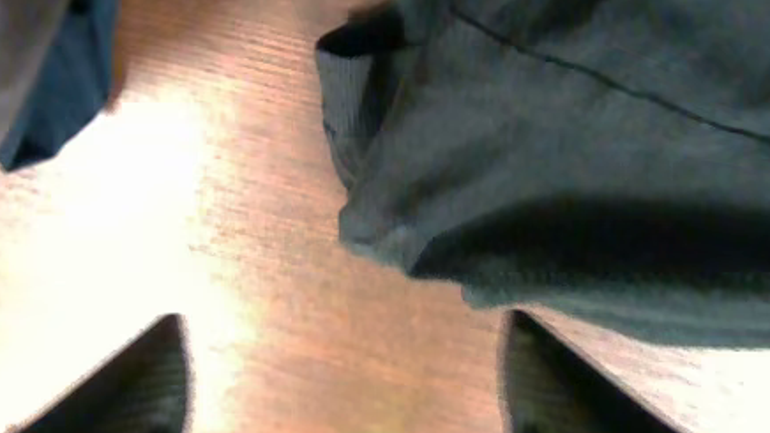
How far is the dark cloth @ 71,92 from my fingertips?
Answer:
11.5 centimetres.
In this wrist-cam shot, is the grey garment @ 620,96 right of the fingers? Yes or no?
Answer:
Yes.
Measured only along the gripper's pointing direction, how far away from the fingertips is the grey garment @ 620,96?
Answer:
3.7 centimetres.
